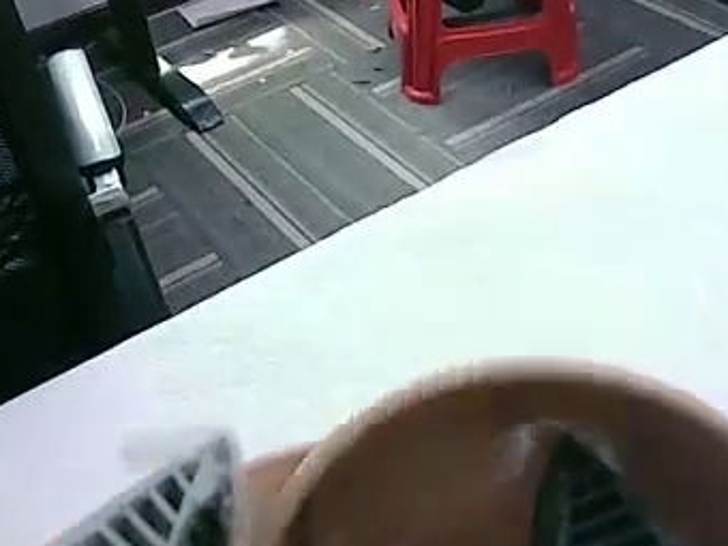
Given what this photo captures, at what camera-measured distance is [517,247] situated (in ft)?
1.428

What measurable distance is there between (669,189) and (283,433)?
0.209 metres

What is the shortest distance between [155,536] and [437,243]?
1.126 ft

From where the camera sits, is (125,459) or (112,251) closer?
(125,459)

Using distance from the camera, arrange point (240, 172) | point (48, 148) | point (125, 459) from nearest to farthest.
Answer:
point (125, 459) → point (48, 148) → point (240, 172)

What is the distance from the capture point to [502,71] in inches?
66.41

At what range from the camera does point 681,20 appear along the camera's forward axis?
175.7cm

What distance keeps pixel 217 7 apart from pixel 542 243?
1.564m

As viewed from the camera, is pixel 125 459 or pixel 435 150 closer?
pixel 125 459

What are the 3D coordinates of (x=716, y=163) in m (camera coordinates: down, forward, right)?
(-0.050, 0.463, 0.159)

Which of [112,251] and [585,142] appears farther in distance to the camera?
[112,251]

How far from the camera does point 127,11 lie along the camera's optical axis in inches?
62.06

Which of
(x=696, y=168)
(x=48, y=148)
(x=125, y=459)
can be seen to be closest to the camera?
(x=125, y=459)

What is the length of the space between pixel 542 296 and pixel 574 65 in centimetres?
133.1

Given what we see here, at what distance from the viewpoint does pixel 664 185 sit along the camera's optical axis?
0.456 metres

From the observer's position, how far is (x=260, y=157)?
62.04 inches

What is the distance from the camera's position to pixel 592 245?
1.424 ft

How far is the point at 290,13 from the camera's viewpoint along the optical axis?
6.068 ft

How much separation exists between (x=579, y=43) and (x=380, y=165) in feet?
1.314

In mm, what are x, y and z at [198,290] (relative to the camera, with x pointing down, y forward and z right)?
(25, 1383, -238)

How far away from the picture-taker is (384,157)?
155.5cm

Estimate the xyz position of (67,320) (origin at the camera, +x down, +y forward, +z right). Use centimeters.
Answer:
(3.6, 73.1, -22.8)

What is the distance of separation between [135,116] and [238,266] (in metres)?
0.427
